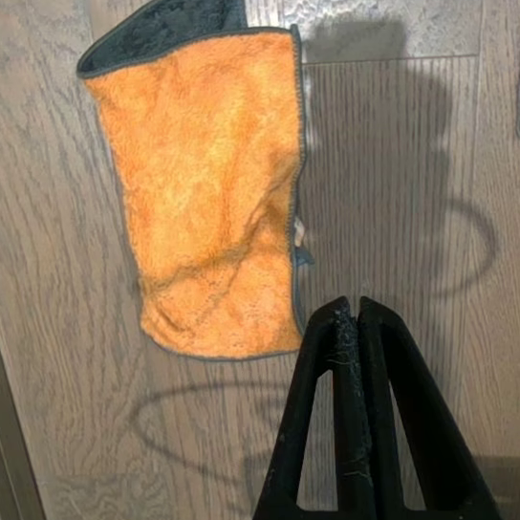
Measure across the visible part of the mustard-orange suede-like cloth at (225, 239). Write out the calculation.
Actual size ~ 22.4 cm
Edge pixels: (187, 44), (248, 356)
Apparent size = sqrt((248 - 187)**2 + (356 - 44)**2) = 318 px
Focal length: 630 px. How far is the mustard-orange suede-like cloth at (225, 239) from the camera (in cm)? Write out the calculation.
Depth = focal length * actual size / apparent size = 630 * 22.4 / 318 = 44.4 cm
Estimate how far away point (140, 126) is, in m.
0.414
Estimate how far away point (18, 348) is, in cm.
49.9
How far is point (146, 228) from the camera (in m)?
0.438
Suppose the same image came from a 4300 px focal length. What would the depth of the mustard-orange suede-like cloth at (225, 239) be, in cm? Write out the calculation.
Depth = focal length * actual size / apparent size = 4300 * 22.4 / 318 = 302.9 cm
